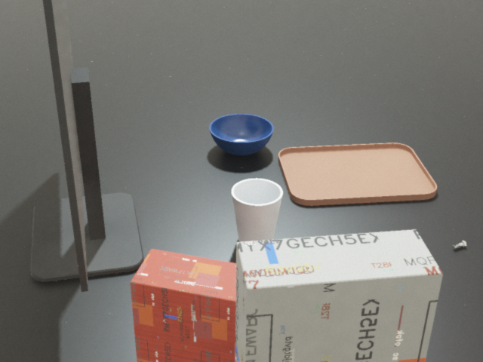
The surface at (236,300) — depth? Answer in a sentence. Answer: Its depth is about 60.9 cm.
Tell me whether the cup @ (256,215) is closer to the camera than the tray @ (355,174). Answer: Yes
Okay, the surface at (76,83) versus the bowl @ (241,133): which one's closer to the camera? Answer in a sentence. Answer: The surface at (76,83) sits closer.
Distance from the tray @ (355,174) to the bowl @ (241,133)? Tell me briefly. Answer: Looks like 26.0 cm.
Work out which of the surface at (4,160) and the monitor @ (53,216) is closer to the camera. Answer in a sentence. Answer: The monitor @ (53,216) is closer.
